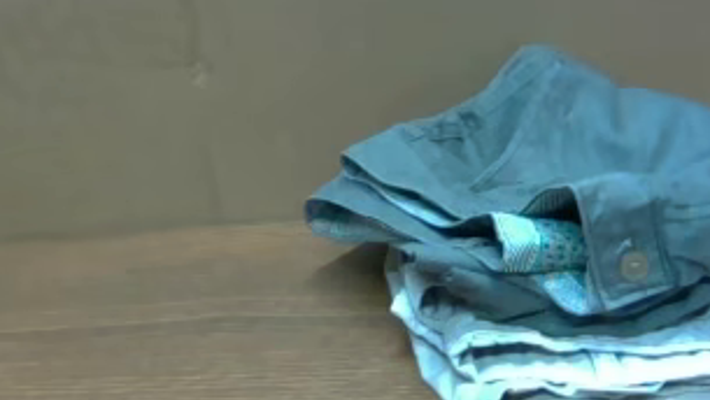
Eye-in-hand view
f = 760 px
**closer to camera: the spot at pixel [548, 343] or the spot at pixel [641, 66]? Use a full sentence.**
Between the spot at pixel [548, 343] and the spot at pixel [641, 66], the one closer to the camera is the spot at pixel [548, 343].

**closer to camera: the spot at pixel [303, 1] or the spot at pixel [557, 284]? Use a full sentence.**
Between the spot at pixel [303, 1] and the spot at pixel [557, 284], the one closer to the camera is the spot at pixel [557, 284].

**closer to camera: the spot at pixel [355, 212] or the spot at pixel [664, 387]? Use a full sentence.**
Between the spot at pixel [355, 212] and the spot at pixel [664, 387], the one closer to the camera is the spot at pixel [664, 387].

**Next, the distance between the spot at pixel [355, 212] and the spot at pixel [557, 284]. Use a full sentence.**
The spot at pixel [557, 284] lies at a distance from the spot at pixel [355, 212] of about 5.1 in.

